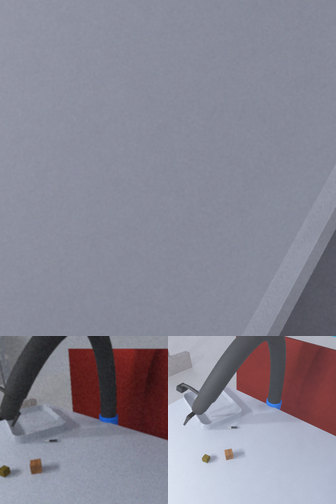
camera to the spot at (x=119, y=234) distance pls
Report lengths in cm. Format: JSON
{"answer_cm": 18.8}
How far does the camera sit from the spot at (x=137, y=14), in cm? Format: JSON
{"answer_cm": 21.2}
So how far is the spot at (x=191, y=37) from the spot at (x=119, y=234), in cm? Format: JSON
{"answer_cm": 9.7}
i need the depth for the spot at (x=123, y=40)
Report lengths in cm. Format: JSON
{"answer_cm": 20.9}
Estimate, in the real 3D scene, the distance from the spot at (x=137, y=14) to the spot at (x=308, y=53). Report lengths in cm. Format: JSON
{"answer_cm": 8.1}
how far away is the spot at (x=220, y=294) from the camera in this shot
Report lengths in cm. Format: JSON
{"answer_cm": 18.2}
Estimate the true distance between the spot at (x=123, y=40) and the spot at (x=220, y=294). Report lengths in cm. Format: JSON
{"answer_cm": 12.2}
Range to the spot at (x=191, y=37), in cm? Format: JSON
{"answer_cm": 20.9}
